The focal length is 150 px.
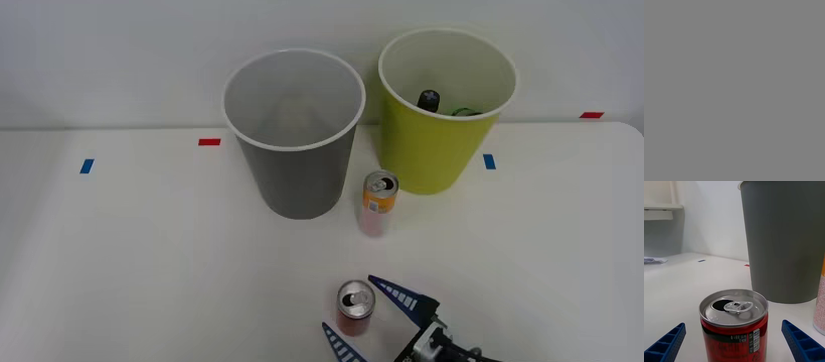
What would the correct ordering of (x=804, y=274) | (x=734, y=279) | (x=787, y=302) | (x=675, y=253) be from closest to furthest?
1. (x=804, y=274)
2. (x=787, y=302)
3. (x=734, y=279)
4. (x=675, y=253)

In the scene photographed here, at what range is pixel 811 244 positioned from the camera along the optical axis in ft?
0.812

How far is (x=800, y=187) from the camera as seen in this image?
0.711 ft

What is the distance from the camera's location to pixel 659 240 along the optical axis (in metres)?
1.153

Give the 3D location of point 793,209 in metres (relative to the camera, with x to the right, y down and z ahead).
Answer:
(0.089, -0.094, 0.230)

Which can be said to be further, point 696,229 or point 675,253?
point 675,253

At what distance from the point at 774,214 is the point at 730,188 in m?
0.441

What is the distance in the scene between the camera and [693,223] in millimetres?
837

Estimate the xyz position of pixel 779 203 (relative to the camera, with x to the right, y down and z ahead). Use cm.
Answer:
(6.9, -10.4, 23.4)

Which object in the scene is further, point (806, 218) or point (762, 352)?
point (806, 218)

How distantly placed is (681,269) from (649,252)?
951 mm

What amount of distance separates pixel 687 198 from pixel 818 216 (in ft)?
2.482

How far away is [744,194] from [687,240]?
0.710m

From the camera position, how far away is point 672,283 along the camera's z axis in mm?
444

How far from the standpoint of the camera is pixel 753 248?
0.304 meters

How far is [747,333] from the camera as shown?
9.0 cm

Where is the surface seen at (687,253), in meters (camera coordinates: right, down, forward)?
(-0.282, -0.105, 0.887)

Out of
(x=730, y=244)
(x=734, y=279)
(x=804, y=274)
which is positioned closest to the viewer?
(x=804, y=274)

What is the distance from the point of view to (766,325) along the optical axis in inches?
4.11

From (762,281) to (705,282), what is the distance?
0.194m

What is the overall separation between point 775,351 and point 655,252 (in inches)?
51.76

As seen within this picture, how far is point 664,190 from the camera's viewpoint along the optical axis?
81.6 cm

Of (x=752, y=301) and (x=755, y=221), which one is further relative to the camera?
(x=755, y=221)
